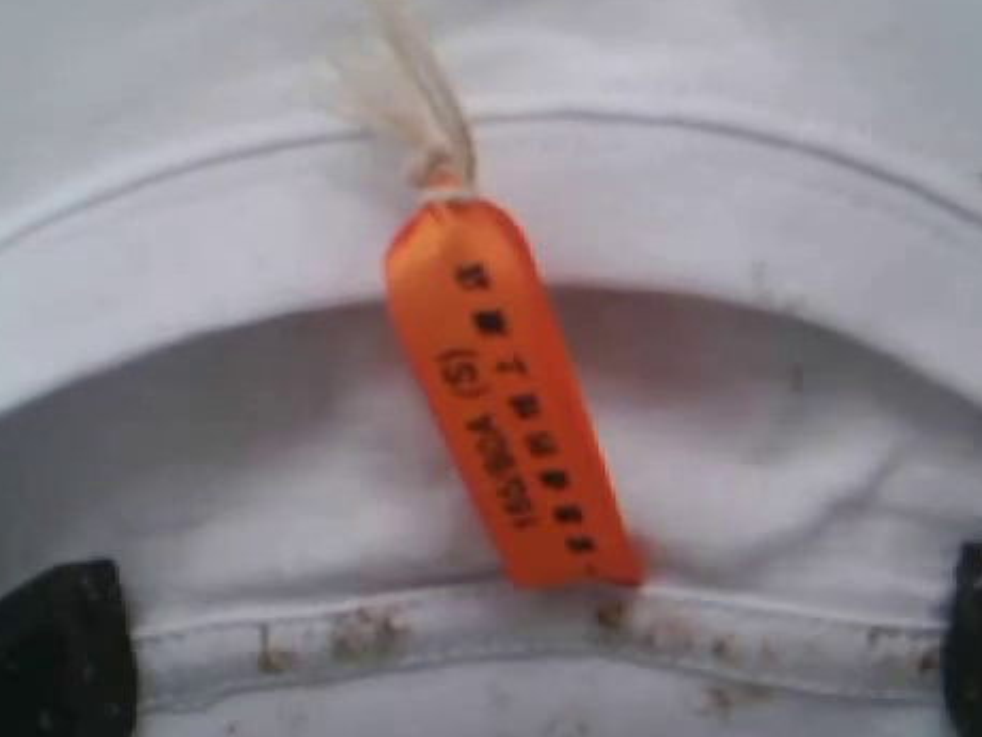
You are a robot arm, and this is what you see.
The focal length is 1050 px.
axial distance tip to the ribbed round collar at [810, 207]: 10 mm.
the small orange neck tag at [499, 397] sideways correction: Left: 4 mm.
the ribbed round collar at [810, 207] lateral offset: Right: 29 mm.
